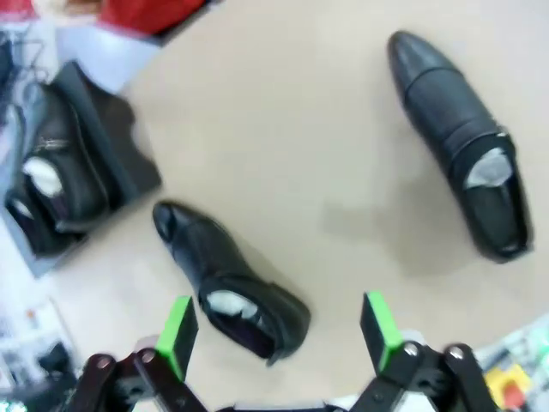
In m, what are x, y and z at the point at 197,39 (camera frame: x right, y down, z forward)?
(-0.117, -0.259, 0.413)

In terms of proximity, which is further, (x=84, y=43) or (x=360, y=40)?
(x=84, y=43)

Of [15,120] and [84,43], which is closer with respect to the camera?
[15,120]

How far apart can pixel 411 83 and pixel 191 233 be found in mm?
318

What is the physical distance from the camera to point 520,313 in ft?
0.979

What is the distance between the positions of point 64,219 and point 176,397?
35.7 cm

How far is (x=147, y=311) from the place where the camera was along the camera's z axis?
1.644 ft

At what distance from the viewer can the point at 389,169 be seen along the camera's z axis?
346 mm

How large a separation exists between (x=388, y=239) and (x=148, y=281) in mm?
384

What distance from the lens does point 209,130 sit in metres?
0.420

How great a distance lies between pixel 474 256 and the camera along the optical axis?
318 millimetres

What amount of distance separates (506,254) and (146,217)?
491 millimetres

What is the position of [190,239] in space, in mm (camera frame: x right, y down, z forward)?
(-110, 36, 392)

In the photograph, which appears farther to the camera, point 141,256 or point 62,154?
point 141,256

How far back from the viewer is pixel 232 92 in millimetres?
402

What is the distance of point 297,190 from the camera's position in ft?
1.270

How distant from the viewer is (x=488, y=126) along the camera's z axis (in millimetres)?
230

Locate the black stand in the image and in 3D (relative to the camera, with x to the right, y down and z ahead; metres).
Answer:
(129, 167), at (-0.205, -0.062, 0.407)
